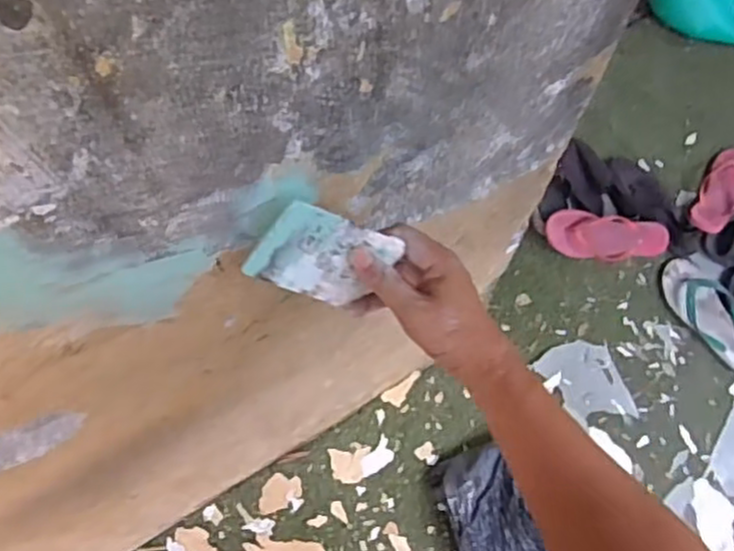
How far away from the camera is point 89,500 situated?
0.89 meters

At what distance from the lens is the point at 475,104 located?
1.836ft

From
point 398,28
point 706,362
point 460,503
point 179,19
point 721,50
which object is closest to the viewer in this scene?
point 179,19

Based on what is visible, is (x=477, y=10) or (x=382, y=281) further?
(x=382, y=281)

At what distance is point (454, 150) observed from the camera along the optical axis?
0.61 m

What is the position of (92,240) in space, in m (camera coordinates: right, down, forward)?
(-0.169, -0.021, 0.415)

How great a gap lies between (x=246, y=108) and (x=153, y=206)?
0.09 meters

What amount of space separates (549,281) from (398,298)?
1029 millimetres

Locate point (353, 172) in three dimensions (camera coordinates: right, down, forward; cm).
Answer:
(-1.1, -8.0, 53.6)

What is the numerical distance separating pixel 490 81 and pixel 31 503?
670mm

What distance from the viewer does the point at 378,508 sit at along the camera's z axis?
1337mm

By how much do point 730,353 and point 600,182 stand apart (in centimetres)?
43.5

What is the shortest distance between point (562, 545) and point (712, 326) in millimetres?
1162

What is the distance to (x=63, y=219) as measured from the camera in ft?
1.26

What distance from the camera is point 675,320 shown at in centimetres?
145.7

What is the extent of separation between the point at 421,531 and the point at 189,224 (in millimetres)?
1029

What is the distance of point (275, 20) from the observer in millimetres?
348

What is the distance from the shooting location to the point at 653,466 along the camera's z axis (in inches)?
54.08

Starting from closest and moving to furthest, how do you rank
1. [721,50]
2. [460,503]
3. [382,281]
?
[382,281] < [460,503] < [721,50]

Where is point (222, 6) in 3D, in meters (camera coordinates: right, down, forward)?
(-0.069, -0.128, 0.321)

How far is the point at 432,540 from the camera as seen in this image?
4.337 ft

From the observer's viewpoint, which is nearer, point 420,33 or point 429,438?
point 420,33

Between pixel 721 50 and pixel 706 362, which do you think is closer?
pixel 706 362
